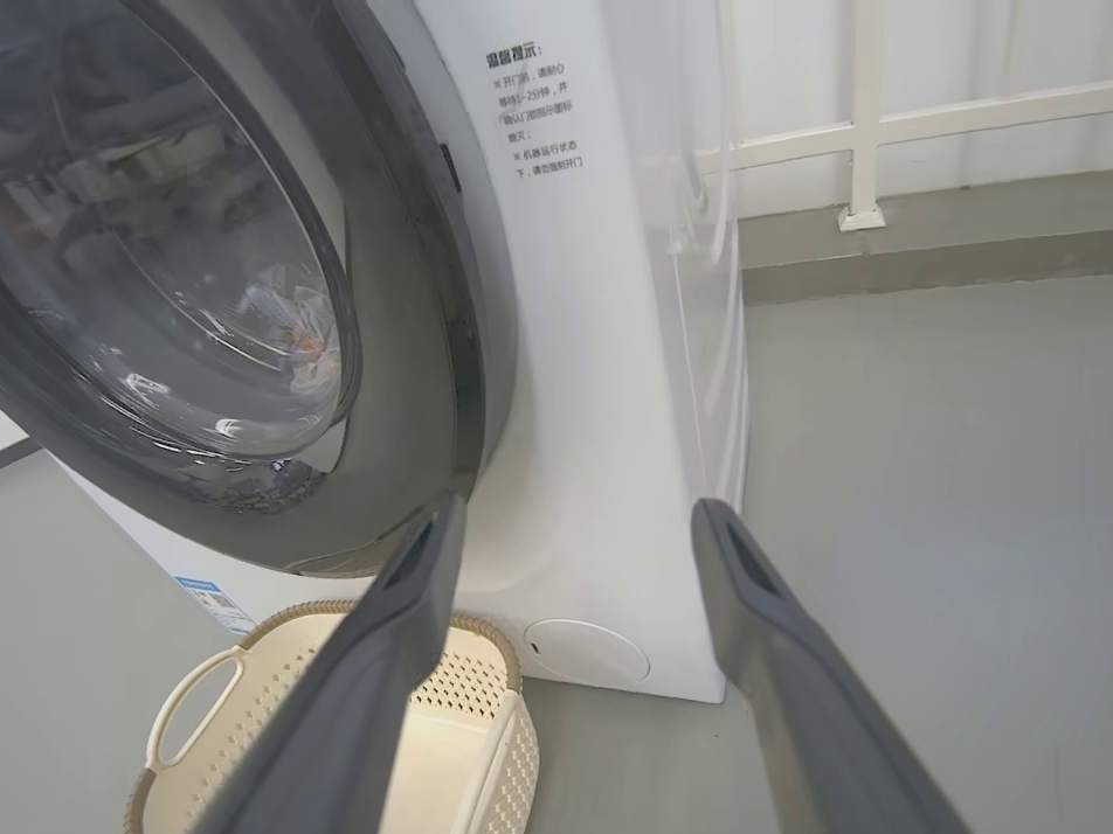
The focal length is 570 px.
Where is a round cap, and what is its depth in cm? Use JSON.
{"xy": [585, 651], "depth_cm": 43.2}
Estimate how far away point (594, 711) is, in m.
0.47
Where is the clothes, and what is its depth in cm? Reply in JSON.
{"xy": [299, 326], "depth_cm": 40.3}
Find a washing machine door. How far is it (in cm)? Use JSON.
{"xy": [396, 352], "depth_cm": 25.2}
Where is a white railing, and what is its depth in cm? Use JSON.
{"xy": [864, 118], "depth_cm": 81.5}
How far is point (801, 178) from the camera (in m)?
0.93
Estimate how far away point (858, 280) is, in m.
0.85
